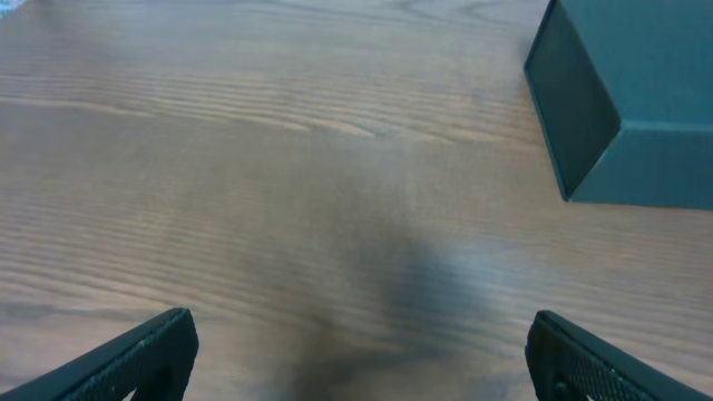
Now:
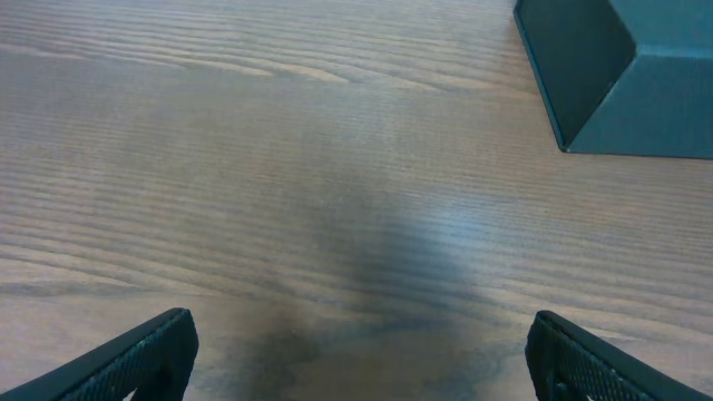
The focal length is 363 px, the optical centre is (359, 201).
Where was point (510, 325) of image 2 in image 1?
[514, 357]
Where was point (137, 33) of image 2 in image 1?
[195, 92]
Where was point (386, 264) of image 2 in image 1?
[407, 301]
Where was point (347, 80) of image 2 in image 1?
[374, 135]
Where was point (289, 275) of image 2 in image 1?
[326, 309]
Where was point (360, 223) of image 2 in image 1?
[386, 264]
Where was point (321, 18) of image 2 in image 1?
[351, 76]
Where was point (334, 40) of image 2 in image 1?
[363, 97]
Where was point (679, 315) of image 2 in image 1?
[667, 354]
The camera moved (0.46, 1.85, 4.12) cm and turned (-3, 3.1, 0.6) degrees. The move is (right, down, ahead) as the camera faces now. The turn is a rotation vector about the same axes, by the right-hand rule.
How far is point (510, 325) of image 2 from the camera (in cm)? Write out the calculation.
In image 1: (514, 357)
Lens distortion: small
Corrected for the turn = (514, 357) rotated by (3, -3.1, -0.6) degrees = (490, 331)
Disparity in x = 490 - 510 = -20 px
Pixels from centre = 490 - 359 = 131 px
Depth = (focal length · move right - pixels from centre · move ahead) / disparity = (363 · 0.46 - 131 · 4.12) / (-20) = (166.98 - 539.72) / (-20) = -372.74 / (-20) = 18.6 cm
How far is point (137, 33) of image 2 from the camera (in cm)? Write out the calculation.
In image 1: (195, 92)
Lens distortion: small
Corrected for the turn = (195, 92) rotated by (3, -3.1, -0.6) degrees = (166, 70)
Disparity in y = 70 - 33 = 37 px
Pixels from centre = 70 - 201 = -131 px
Depth = (focal length · move down - pixels from centre · move ahead) / disparity = (363 · 1.85 - (-131) · 4.12) / 37 = (671.55 - (-539.72)) / 37 = 1211.27 / 37 = 32.7 cm
